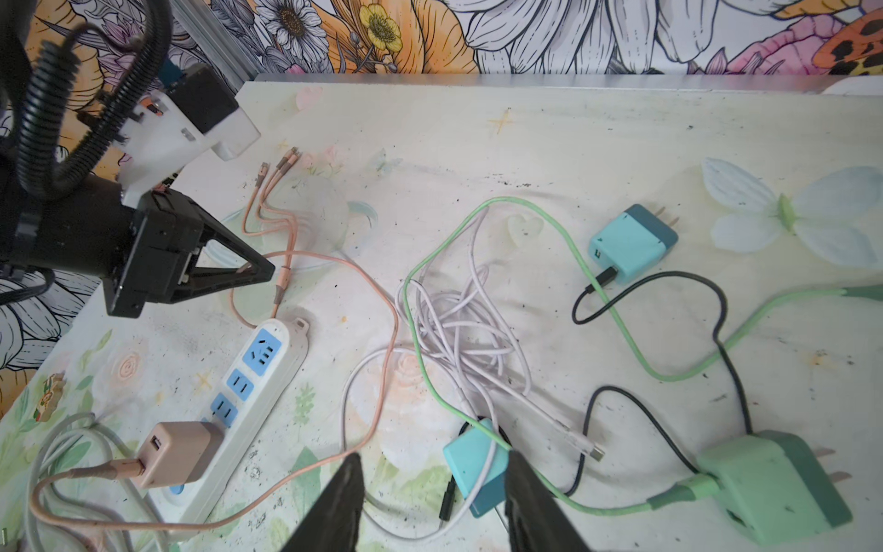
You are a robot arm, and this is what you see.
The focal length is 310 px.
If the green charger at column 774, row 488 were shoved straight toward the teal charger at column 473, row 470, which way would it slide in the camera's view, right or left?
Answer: left
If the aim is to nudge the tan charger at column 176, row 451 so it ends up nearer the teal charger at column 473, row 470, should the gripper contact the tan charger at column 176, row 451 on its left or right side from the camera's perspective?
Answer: left
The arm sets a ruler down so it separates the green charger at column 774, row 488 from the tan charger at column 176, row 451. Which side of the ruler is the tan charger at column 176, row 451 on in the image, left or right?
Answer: left
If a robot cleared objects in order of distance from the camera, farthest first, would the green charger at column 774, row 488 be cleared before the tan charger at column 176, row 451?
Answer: no
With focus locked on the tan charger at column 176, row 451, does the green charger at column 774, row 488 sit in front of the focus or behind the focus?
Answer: in front of the focus
